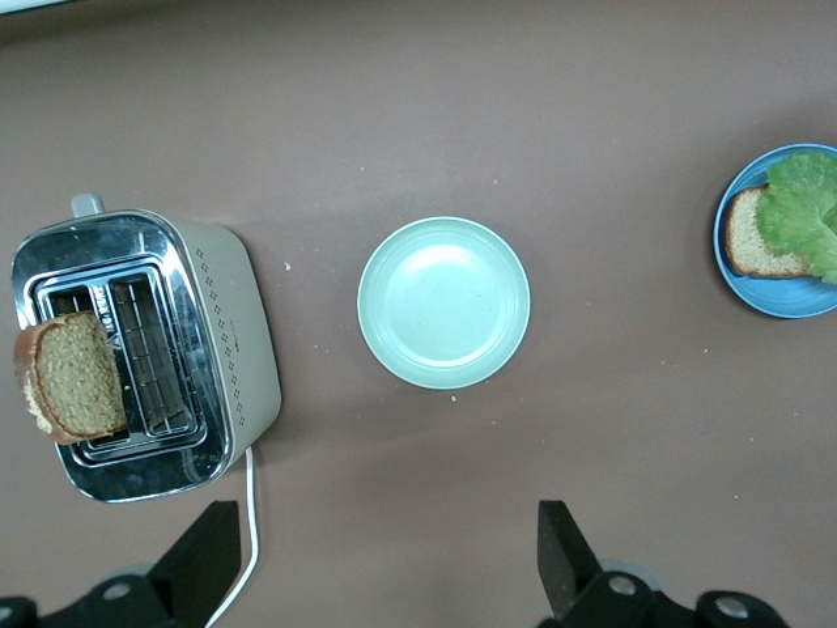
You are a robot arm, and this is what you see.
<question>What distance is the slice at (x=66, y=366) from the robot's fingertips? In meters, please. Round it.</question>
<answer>approx. 0.37 m</answer>
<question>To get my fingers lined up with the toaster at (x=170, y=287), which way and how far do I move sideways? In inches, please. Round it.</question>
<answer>8 in left</answer>
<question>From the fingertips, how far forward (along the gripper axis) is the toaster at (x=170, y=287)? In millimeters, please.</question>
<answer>approx. 264 mm</answer>
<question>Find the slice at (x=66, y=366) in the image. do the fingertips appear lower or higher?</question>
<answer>lower</answer>
